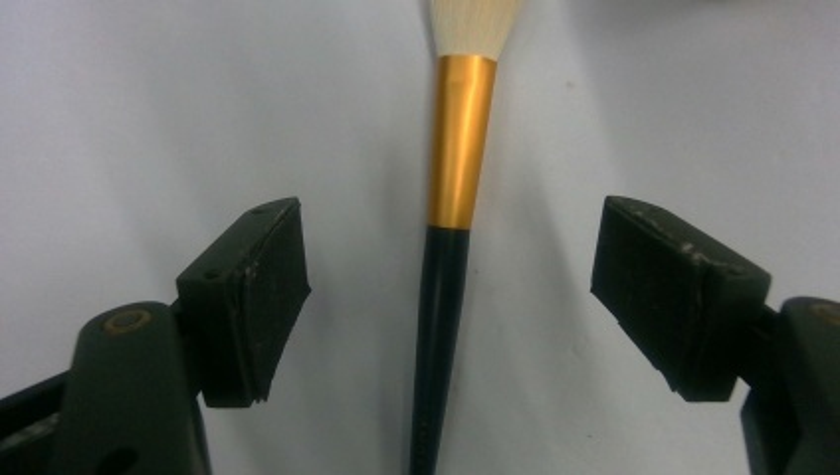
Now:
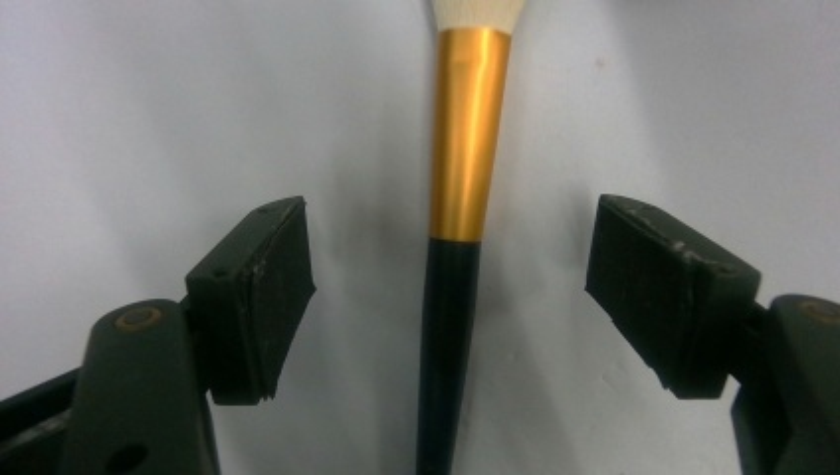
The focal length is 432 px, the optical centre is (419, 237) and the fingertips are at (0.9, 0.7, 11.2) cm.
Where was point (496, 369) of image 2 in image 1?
[481, 342]
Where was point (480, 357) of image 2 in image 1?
[467, 331]
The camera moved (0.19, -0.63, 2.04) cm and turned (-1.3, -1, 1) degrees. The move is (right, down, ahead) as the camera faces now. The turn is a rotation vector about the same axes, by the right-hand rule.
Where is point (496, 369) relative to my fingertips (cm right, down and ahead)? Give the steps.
In image 1: (481, 342)
Lens distortion: small
Without the rotation = (481, 342) rotated by (1.3, 1, -1) degrees = (490, 331)
Shift in y = 331 − 369 = -38 px
Pixels from centre = 331 − 237 = 94 px
Depth = (focal length × move down − pixels from centre × move ahead) ÷ shift = (432 × (-0.63) − 94 × 2.04) ÷ (-38) = (-272.16 − 191.76) ÷ (-38) = -463.92 ÷ (-38) = 12.2 cm
Right of the camera = (x − centre x) × depth ÷ focal length = (496 − 419) × 12.2 ÷ 432 = 2.2 cm
Down from the camera = (y − centre y) × depth ÷ focal length = (369 − 237) × 12.2 ÷ 432 = 3.7 cm
Offset = (right, down, depth) − fingertips = (2.2, 3.7, 12.2) − (0.9, 0.7, 11.2) = (1.3, 3.0, 1.0) cm
If I closed now, would that point be between the fingertips? no
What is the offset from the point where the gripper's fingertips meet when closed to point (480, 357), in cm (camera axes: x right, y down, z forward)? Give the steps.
In image 1: (467, 331)
Lens distortion: small
Without the rotation = (467, 331) rotated by (1.3, 1, -1) degrees = (476, 320)
Shift in y = 320 − 357 = -37 px
Pixels from centre = 320 − 237 = 83 px
Depth = (focal length × move down − pixels from centre × move ahead) ÷ shift = (432 × (-0.63) − 83 × 2.04) ÷ (-37) = (-272.16 − 169.32) ÷ (-37) = -441.48 ÷ (-37) = 11.9 cm
Right of the camera = (x − centre x) × depth ÷ focal length = (480 − 419) × 11.9 ÷ 432 = 1.7 cm
Down from the camera = (y − centre y) × depth ÷ focal length = (357 − 237) × 11.9 ÷ 432 = 3.3 cm
Offset = (right, down, depth) − fingertips = (1.7, 3.3, 11.9) − (0.9, 0.7, 11.2) = (0.8, 2.6, 0.7) cm
If I closed now, would that point be between the fingertips? no
